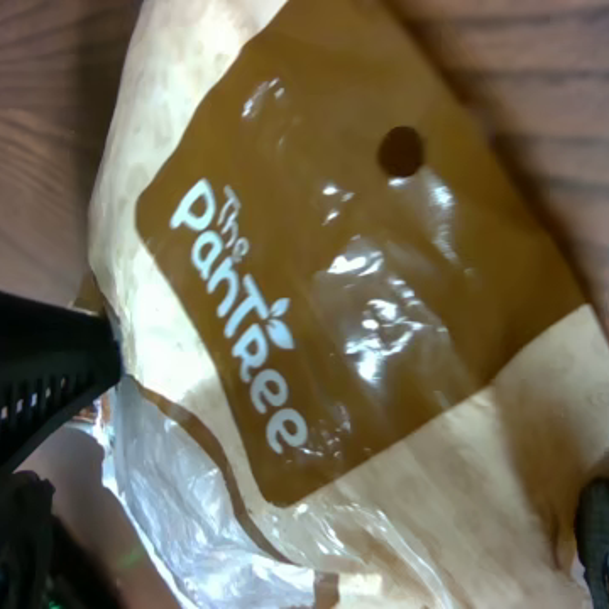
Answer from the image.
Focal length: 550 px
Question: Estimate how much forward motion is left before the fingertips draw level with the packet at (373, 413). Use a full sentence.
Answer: Only counting the approach direction, the packet at (373, 413) is forward of the fingertip plane by 18 millimetres.

